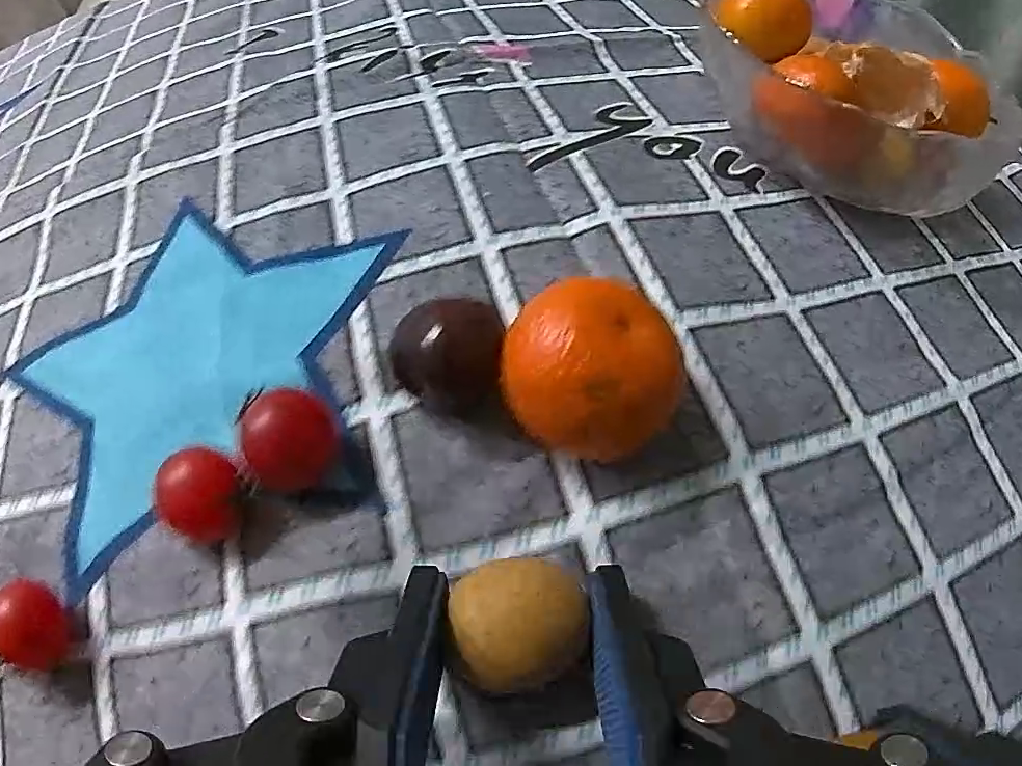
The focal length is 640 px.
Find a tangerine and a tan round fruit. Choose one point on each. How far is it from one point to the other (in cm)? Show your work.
Tangerine: pixel (589, 360), depth ≈ 12.1 cm
Tan round fruit: pixel (519, 618), depth ≈ 10.3 cm
Gap in the image plane ≈ 4.6 cm
Depth gap = 12.1 − 10.3 = 1.8 cm
Straight-line distance = √(gap in the image plane² + depth gap²) = √(4.6² + 1.8²) = 4.9 cm
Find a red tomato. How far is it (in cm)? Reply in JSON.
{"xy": [23, 622], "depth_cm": 10.5}
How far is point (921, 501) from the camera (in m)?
0.137
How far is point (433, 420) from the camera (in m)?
0.148
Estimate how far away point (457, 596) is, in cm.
10.8
